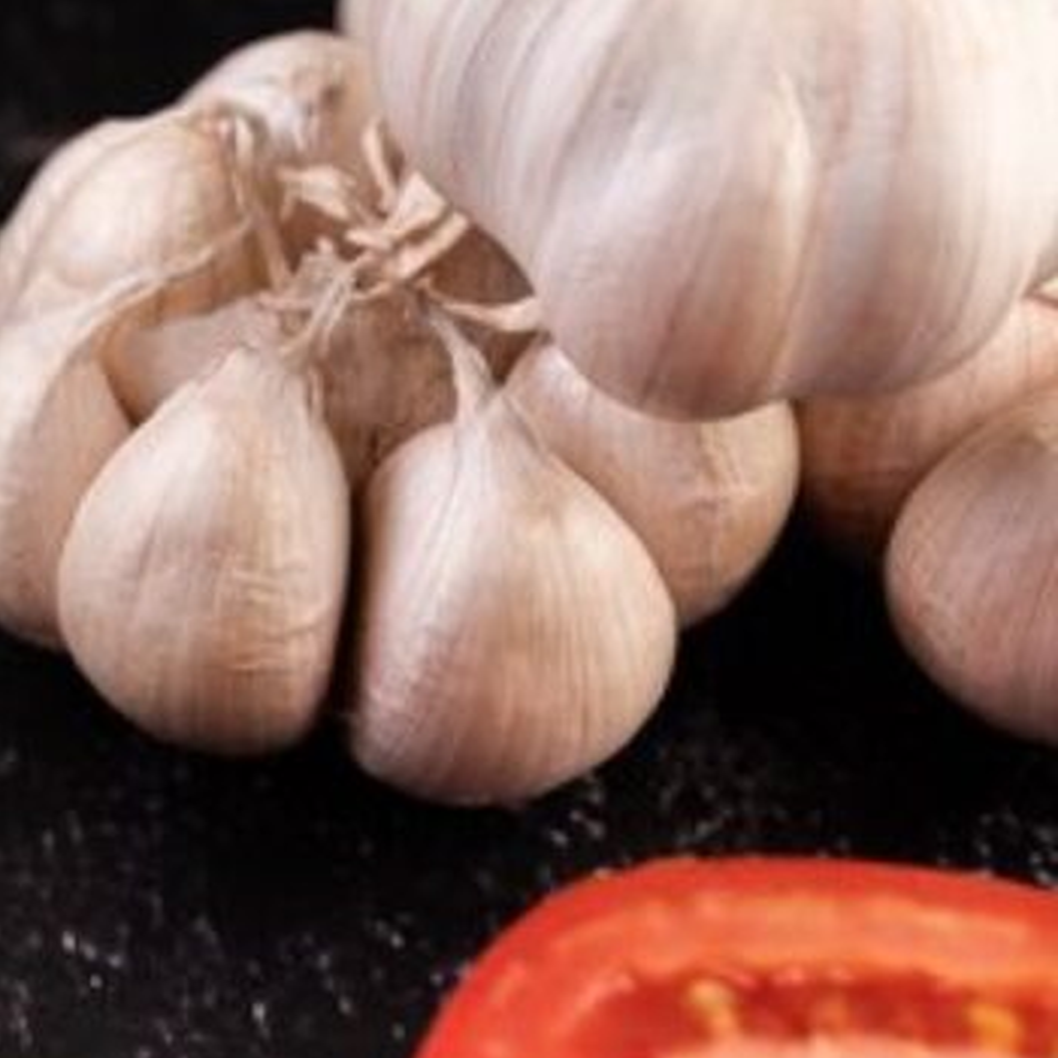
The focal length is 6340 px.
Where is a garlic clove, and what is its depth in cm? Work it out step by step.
Position in the image: (500, 618)
Opposite edges: (482, 370), (509, 802)
Apparent size = √((509 - 482)² + (802 - 370)²) = 433 px
Actual size ≈ 3.0 cm
Depth = focal length · actual size / apparent size = 6340 · 3.0 / 433 = 43.9 cm
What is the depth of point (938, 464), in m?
0.458
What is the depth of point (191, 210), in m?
0.458
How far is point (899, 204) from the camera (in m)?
0.421
